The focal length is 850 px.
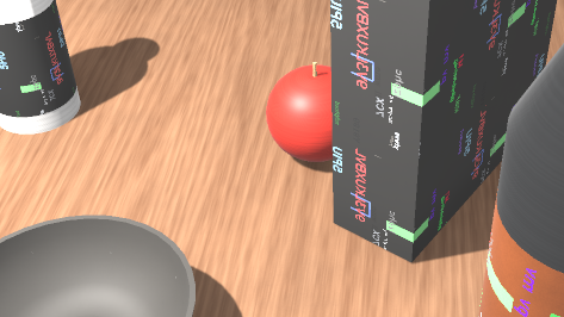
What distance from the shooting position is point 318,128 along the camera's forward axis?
1.770 ft

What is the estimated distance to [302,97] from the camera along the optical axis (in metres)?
0.541

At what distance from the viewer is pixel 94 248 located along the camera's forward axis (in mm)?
496

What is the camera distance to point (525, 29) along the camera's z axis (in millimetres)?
506

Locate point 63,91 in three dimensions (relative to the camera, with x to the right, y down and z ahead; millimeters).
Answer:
(-150, -47, 612)

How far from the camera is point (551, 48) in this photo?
0.672 m

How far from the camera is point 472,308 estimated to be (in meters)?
0.477

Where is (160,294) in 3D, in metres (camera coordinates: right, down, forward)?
(-0.065, 0.074, 0.478)

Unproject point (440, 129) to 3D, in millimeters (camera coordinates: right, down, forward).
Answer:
(86, -16, 460)

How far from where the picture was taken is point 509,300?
0.328 metres

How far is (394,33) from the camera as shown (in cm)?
41.4

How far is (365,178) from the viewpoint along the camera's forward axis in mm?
489
